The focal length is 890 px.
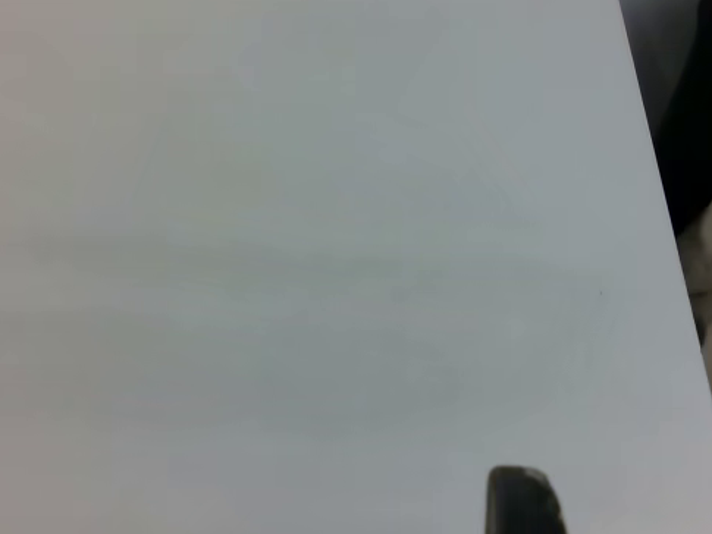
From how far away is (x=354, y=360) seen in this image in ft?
1.568

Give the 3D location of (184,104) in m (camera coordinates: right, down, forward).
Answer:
(-0.106, -0.100, 0.553)

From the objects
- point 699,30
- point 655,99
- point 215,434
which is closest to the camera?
point 215,434

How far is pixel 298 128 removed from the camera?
1.825ft

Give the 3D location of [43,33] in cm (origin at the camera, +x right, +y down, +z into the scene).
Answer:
(-19.7, -14.8, 56.9)

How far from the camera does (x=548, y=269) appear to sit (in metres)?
0.525

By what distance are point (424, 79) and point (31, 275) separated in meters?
0.277

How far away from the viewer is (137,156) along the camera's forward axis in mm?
529

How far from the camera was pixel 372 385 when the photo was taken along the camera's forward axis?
18.56 inches

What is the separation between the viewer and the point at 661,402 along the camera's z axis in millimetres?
488

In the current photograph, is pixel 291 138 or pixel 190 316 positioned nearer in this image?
pixel 190 316

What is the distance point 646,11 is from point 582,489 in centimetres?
64.7

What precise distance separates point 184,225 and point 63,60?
143mm

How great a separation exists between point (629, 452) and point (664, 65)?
65.0 centimetres

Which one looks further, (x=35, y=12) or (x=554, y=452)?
(x=35, y=12)

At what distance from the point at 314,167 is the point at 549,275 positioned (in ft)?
0.504

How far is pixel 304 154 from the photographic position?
0.546m

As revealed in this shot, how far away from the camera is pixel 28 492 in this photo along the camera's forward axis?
0.420 meters

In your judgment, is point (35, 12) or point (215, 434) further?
point (35, 12)

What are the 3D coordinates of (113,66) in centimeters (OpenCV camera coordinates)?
(-15.1, -12.5, 56.2)

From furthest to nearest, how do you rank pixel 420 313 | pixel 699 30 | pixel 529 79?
1. pixel 699 30
2. pixel 529 79
3. pixel 420 313

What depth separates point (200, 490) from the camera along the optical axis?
0.430 metres

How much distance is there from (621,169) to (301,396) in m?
0.259
